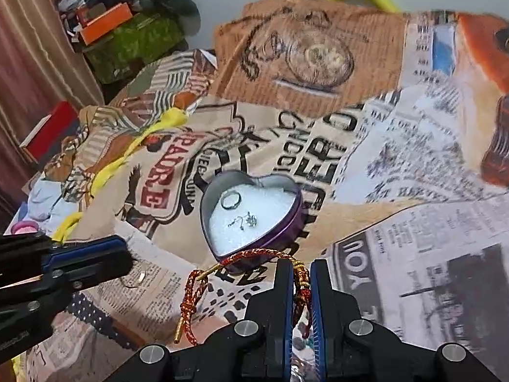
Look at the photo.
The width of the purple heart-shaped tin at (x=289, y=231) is 101 millimeters.
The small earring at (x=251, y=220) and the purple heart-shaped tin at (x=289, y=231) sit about 36 millimeters from each other.
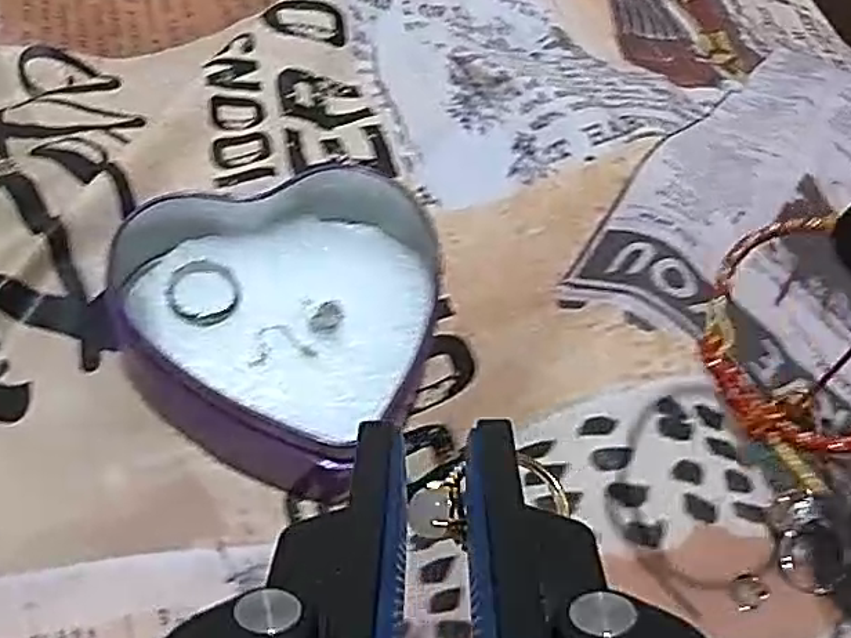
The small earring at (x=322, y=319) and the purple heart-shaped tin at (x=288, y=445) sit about 44 millimeters from each other.
